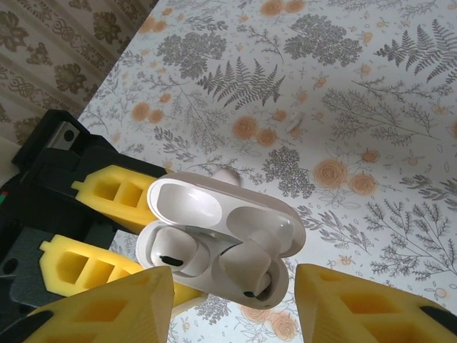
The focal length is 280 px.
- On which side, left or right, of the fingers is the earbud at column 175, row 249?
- Left, that's it.
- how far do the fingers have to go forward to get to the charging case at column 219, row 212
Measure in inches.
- Looks like 0.6 in.
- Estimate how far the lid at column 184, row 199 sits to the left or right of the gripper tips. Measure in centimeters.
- My estimate is 1.8 cm left.
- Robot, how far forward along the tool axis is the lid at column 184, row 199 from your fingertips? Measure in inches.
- Around 0.8 in forward.
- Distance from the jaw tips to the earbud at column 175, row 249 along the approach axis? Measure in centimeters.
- I'd say 0.7 cm.
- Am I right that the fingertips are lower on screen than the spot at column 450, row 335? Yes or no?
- No.
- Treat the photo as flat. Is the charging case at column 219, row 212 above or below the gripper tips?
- In the photo, the charging case at column 219, row 212 is above the gripper tips.
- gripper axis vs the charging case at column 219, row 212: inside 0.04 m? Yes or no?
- yes
